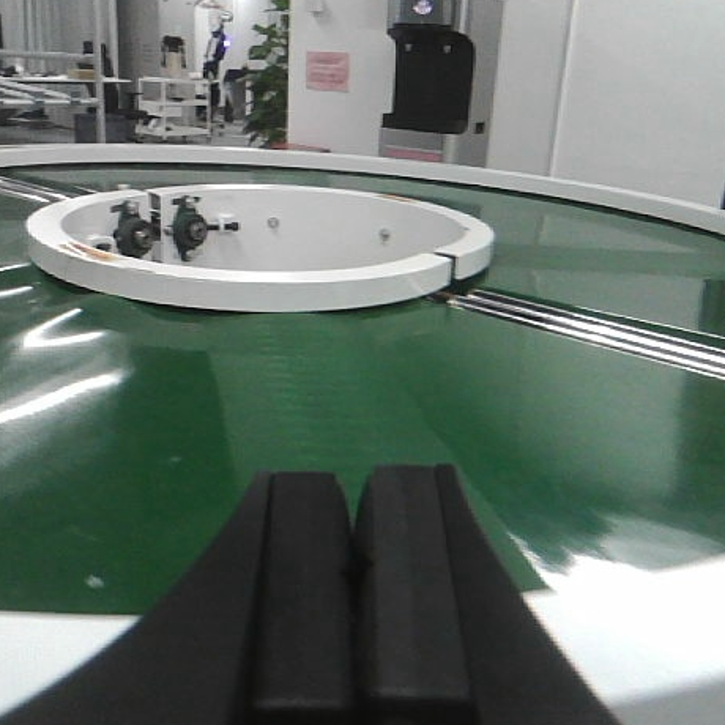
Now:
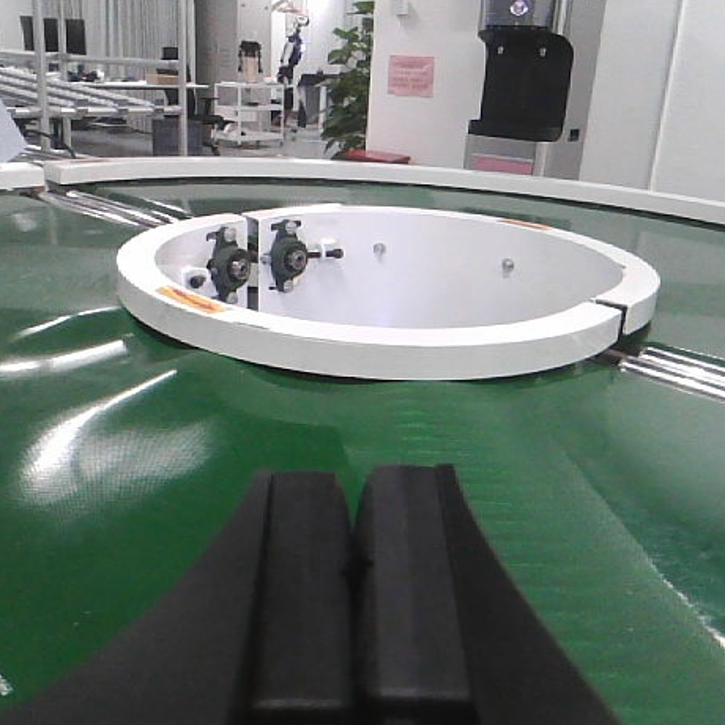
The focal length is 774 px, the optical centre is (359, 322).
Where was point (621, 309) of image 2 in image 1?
[451, 258]
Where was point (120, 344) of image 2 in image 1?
[28, 289]
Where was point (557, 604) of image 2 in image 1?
[346, 439]
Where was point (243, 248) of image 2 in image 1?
[146, 220]
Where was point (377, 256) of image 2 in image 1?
[271, 229]
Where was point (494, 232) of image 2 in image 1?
[371, 206]
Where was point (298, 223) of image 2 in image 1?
[197, 198]
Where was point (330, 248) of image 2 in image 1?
[227, 221]
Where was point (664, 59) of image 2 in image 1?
[559, 56]
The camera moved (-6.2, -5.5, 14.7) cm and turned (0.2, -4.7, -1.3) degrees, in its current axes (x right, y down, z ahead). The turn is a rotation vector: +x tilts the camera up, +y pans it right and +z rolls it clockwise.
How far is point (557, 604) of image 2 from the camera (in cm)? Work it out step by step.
Same point in image 1: (346, 439)
Lens distortion: small
Corrected for the turn = (346, 439) rotated by (-0.2, 4.7, 1.3) degrees = (407, 442)
Disparity in y = 442 - 604 = -162 px
Pixels from centre = 442 - 322 = 120 px
Depth = (focal length × move down - pixels from centre × move ahead) / disparity = (774 × (-5.5) - 120 × 14.7) / (-162) = (-4257 - 1764) / (-162) = -6021 / (-162) = 37.2 cm
